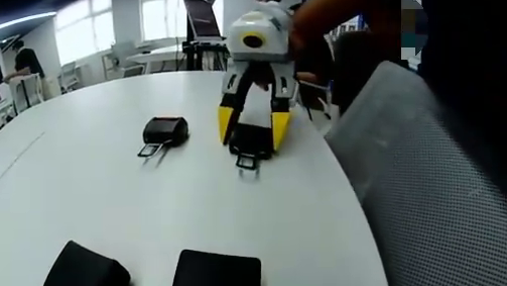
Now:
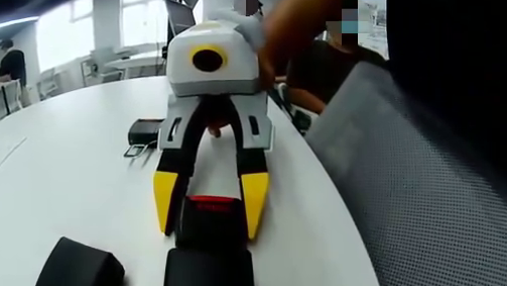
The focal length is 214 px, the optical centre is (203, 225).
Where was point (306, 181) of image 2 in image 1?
[326, 184]
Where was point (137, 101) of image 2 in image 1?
[155, 97]
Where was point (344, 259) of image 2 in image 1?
[359, 272]
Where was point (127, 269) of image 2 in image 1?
[133, 274]
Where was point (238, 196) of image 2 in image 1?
moved
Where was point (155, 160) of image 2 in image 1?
[170, 159]
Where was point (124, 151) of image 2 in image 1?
[138, 150]
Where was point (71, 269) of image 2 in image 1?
[76, 273]
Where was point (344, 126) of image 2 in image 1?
[366, 126]
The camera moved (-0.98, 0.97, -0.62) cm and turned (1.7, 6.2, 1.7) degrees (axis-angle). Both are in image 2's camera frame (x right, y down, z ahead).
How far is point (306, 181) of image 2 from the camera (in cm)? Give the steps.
Match in image 1: (326, 184)
Lens distortion: too large to triangulate
Depth by eye ≈ 22.5 cm
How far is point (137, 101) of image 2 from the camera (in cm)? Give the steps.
Match in image 1: (155, 97)
Lens distortion: too large to triangulate
Depth by eye ≈ 40.5 cm
